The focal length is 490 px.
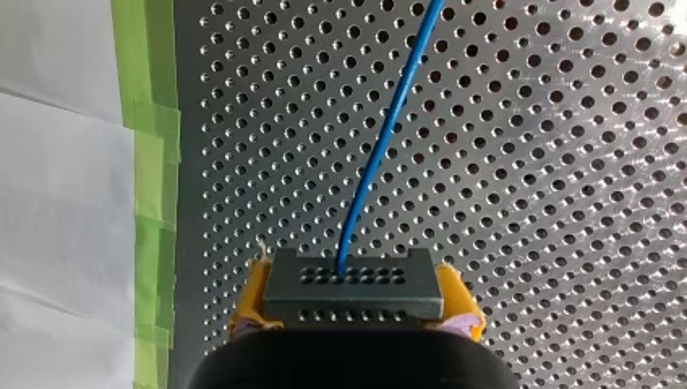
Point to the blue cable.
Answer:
(386,135)

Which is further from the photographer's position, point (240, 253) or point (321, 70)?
point (240, 253)

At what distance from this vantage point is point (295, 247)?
1.382 ft

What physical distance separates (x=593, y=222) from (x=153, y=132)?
0.35m

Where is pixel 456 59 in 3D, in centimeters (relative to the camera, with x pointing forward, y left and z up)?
(32.8, -7.4, 10.0)

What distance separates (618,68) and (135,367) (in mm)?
533

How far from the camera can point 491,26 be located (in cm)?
31.5

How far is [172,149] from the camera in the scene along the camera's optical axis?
407 millimetres

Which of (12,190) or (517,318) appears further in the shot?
(12,190)

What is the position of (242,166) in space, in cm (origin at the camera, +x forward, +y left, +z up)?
(39.9, 8.5, 3.4)

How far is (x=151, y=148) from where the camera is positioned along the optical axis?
1.350 feet

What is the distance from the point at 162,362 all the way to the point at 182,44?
336mm

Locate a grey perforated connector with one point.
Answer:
(357, 281)

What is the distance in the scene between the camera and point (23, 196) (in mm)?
478

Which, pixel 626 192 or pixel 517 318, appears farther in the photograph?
pixel 517 318

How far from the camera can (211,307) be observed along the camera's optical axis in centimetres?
47.4

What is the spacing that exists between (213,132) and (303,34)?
4.31 inches

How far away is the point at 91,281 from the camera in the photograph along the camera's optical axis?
50.4 centimetres

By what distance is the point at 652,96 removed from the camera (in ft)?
1.02
